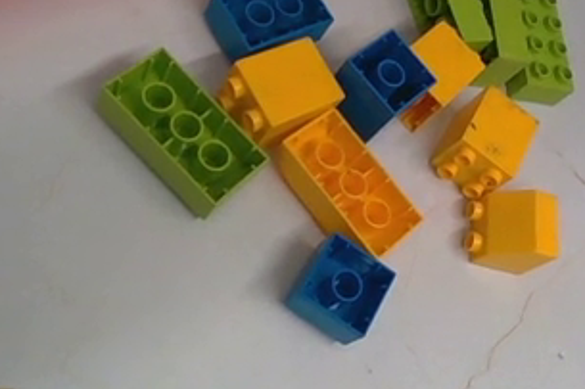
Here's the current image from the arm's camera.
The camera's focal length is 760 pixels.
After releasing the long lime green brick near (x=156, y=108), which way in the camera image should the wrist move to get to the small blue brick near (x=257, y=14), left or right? right
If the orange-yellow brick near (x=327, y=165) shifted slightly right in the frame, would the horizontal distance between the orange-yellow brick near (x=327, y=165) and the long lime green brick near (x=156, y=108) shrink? no
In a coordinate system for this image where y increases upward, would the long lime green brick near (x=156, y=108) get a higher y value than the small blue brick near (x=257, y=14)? no
